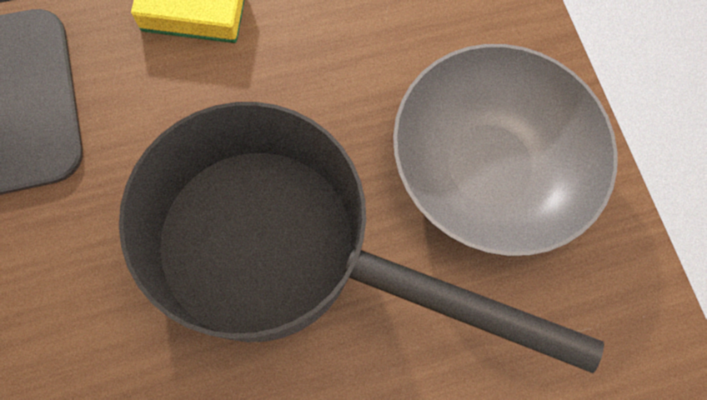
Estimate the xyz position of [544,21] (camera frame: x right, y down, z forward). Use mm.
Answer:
(187, -175, 584)

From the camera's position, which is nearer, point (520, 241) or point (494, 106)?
point (520, 241)

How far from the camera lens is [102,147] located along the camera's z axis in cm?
52.1

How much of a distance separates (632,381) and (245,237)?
0.341m

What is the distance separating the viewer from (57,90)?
523mm

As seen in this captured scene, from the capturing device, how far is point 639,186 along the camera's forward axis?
540 mm

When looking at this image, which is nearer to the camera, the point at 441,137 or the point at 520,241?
the point at 520,241

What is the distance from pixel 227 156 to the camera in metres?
0.516

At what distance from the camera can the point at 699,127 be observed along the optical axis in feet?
4.965

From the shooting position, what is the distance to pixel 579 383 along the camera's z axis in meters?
0.487

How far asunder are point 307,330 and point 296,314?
0.016 meters

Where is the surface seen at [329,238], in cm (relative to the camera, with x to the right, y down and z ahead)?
(-2.0, 3.3, 50.6)

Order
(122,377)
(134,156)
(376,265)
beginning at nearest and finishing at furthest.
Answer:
1. (376,265)
2. (122,377)
3. (134,156)

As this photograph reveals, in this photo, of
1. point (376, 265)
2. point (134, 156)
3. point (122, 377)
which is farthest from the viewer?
point (134, 156)

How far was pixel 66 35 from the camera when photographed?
0.546 metres

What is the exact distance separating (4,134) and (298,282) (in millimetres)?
281

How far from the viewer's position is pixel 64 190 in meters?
0.508

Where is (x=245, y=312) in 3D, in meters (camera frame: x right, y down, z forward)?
(-0.088, 0.092, 0.484)

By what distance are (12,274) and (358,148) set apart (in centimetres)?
30.5

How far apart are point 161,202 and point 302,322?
165mm

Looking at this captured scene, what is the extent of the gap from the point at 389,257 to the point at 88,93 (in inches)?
12.03

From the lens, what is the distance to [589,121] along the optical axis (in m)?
0.514

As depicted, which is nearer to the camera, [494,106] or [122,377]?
[122,377]
